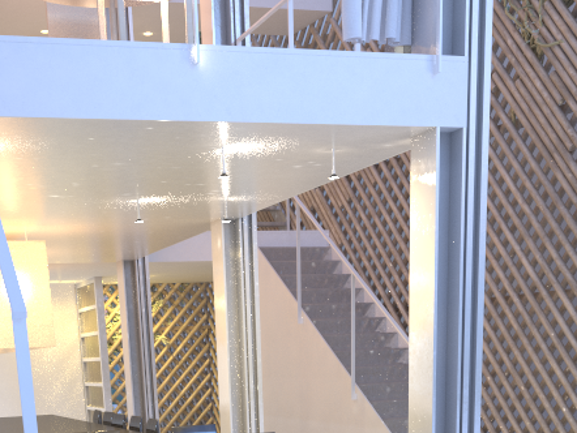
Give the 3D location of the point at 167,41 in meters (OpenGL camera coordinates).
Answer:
(-0.33, 0.43, -3.43)

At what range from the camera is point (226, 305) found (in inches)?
196

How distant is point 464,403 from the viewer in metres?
3.25

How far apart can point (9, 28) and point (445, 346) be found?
4851 millimetres

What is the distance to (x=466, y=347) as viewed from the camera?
326cm

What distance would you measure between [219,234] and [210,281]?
388 centimetres

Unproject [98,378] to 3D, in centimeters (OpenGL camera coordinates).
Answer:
(-135, -104, -801)

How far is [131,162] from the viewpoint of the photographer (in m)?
3.57

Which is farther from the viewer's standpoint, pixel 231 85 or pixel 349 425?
pixel 349 425

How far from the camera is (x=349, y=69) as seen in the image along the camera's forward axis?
10.5 feet

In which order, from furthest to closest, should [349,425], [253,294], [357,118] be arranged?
[349,425] → [253,294] → [357,118]

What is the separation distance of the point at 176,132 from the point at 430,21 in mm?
728

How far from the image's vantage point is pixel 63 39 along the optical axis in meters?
2.95

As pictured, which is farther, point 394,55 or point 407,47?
point 407,47

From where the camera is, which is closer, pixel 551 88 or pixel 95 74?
pixel 95 74

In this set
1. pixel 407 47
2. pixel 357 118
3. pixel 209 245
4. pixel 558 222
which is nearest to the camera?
pixel 357 118

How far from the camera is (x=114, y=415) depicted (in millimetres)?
5942

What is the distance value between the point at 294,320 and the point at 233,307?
5.18ft

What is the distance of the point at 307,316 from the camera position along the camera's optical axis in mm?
6475

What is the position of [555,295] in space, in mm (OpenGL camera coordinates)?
(1273, -351, -5569)

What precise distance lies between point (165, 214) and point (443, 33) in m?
1.72

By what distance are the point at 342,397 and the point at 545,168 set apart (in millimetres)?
1444

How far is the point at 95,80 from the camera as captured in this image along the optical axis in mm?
2964
